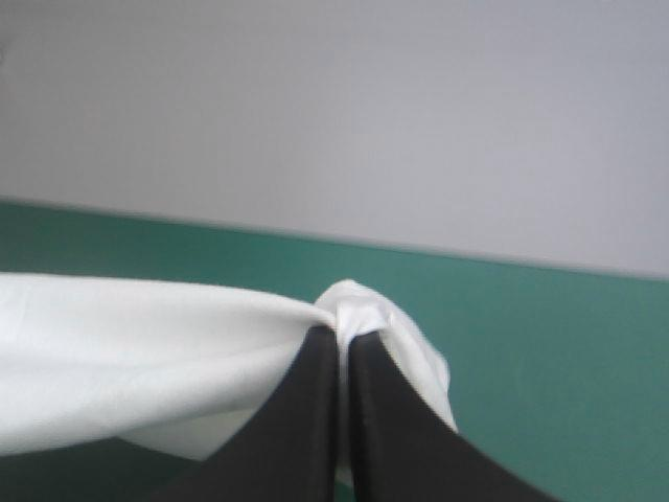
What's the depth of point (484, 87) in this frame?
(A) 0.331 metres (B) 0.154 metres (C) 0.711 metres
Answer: (C) 0.711 metres
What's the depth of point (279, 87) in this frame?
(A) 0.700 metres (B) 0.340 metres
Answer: (A) 0.700 metres
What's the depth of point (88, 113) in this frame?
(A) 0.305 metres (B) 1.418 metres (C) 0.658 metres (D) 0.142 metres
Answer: (C) 0.658 metres
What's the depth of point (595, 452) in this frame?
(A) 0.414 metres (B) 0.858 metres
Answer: (A) 0.414 metres
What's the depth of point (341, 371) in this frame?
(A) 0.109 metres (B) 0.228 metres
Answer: (A) 0.109 metres
